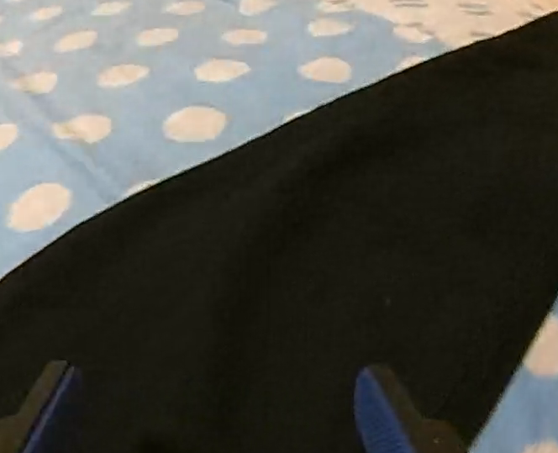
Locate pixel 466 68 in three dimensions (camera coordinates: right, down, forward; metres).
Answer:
(0.111, -0.091, 0.276)

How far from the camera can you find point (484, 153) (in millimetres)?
238

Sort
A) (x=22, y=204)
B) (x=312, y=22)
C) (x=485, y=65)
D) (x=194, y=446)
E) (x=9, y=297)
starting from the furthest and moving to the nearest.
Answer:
(x=312, y=22) > (x=485, y=65) > (x=22, y=204) > (x=9, y=297) > (x=194, y=446)

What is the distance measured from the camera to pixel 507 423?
17.3 cm

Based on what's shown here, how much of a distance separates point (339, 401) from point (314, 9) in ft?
0.992

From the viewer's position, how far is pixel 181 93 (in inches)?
10.94

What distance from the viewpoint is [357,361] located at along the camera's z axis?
6.56 inches

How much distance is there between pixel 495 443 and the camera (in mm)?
168

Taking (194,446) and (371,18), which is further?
(371,18)

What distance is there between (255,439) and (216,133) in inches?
6.04

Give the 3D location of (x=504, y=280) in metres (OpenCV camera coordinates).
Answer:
(0.093, 0.021, 0.197)

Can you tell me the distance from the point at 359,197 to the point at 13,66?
25.6cm

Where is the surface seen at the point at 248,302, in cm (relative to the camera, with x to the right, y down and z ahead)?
(-1.0, 2.6, 17.5)

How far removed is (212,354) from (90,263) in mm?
58

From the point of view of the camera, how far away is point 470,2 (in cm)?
39.1

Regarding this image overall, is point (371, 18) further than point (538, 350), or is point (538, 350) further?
point (371, 18)

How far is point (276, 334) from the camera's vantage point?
0.169 m

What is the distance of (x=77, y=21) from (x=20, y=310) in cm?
27.8

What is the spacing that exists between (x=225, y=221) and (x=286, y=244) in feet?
0.082

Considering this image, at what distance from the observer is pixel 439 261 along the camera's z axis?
0.197 meters

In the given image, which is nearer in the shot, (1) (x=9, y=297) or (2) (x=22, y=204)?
(1) (x=9, y=297)

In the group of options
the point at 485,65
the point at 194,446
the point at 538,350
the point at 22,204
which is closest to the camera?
the point at 194,446

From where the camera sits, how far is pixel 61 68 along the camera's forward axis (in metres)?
0.304
